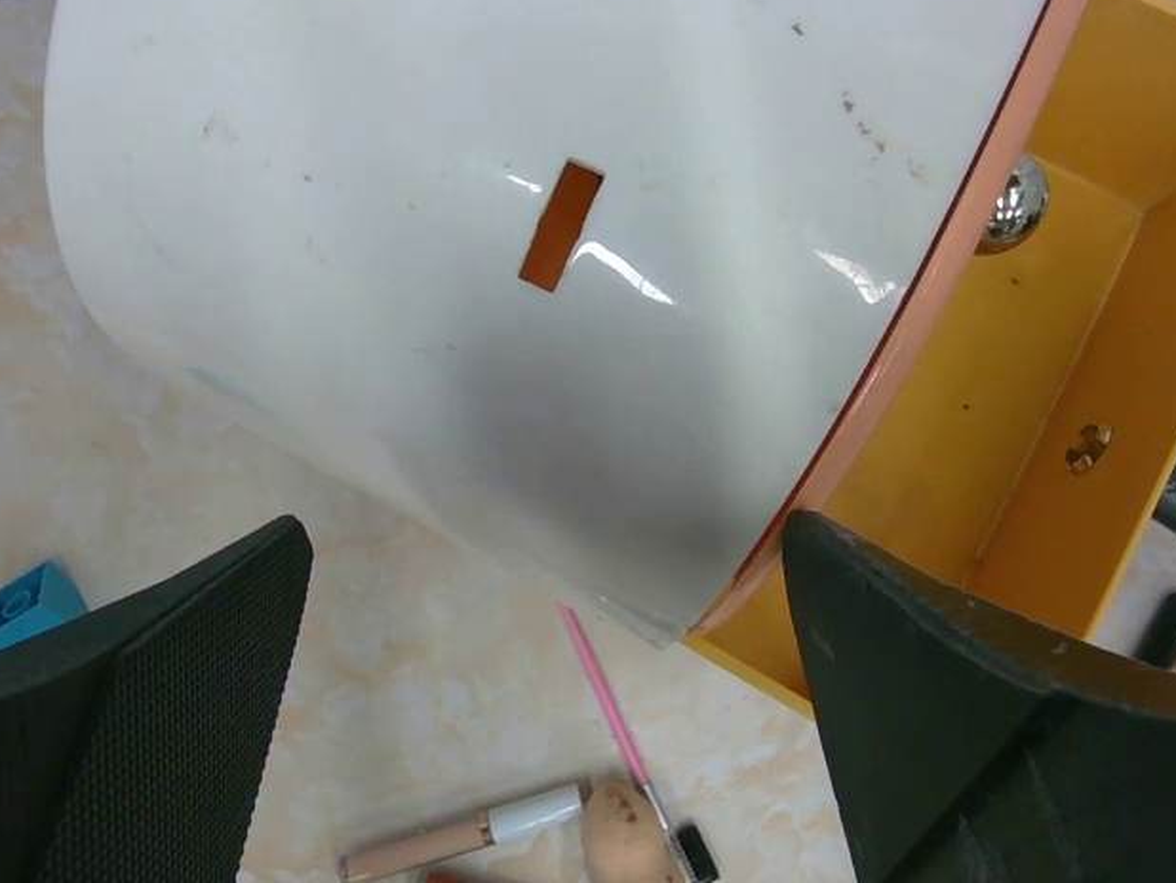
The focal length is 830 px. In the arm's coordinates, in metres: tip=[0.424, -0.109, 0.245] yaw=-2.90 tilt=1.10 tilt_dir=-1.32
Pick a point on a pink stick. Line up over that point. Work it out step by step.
Pink stick: pixel (619, 731)
Where the gripper would land: (549, 545)
Error right in the picture ≈ 0.027 m
Error up in the picture ≈ -0.062 m
Picture right, in the arm's axes = (cos(yaw), sin(yaw)) = (cos(-2.90), sin(-2.90)) = (-0.971, -0.239)
Picture up, in the arm's axes = (-sin(yaw), cos(yaw)) = (0.239, -0.971)
Move = error right * picture right + error up * picture up = 0.027 * (-0.971, -0.239) + (-0.062) * (0.239, -0.971) = (-0.041, 0.054) m
Goal = tip + move = (0.424, -0.109) + (-0.041, 0.054) = (0.383, -0.055) m
Distance to move = sqrt((-0.041)^2 + 0.054^2) = 0.068 m
Lined up already (within 0.02 m)? 0.068 >= 0.02, so no
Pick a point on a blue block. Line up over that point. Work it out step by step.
Blue block: pixel (37, 602)
Where the gripper would land: (549, 545)
Error right in the picture ≈ -0.228 m
Error up in the picture ≈ -0.010 m
Picture right, in the arm's axes = (cos(yaw), sin(yaw)) = (cos(-2.90), sin(-2.90)) = (-0.971, -0.239)
Picture up, in the arm's axes = (-sin(yaw), cos(yaw)) = (0.239, -0.971)
Move = error right * picture right + error up * picture up = -0.228 * (-0.971, -0.239) + (-0.010) * (0.239, -0.971) = (0.219, 0.064) m
Goal = tip + move = (0.424, -0.109) + (0.219, 0.064) = (0.643, -0.045) m
Distance to move = sqrt(0.219^2 + 0.064^2) = 0.228 m
Lined up already (within 0.02 m)? 0.228 >= 0.02, so no
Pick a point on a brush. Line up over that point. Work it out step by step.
Brush: pixel (682, 836)
Where the gripper would land: (549, 545)
Error right in the picture ≈ 0.052 m
Error up in the picture ≈ -0.105 m
Picture right, in the arm's axes = (cos(yaw), sin(yaw)) = (cos(-2.90), sin(-2.90)) = (-0.971, -0.239)
Picture up, in the arm's axes = (-sin(yaw), cos(yaw)) = (0.239, -0.971)
Move = error right * picture right + error up * picture up = 0.052 * (-0.971, -0.239) + (-0.105) * (0.239, -0.971) = (-0.076, 0.090) m
Goal = tip + move = (0.424, -0.109) + (-0.076, 0.090) = (0.348, -0.019) m
Distance to move = sqrt((-0.076)^2 + 0.090^2) = 0.118 m
Lined up already (within 0.02 m)? 0.118 >= 0.02, so no
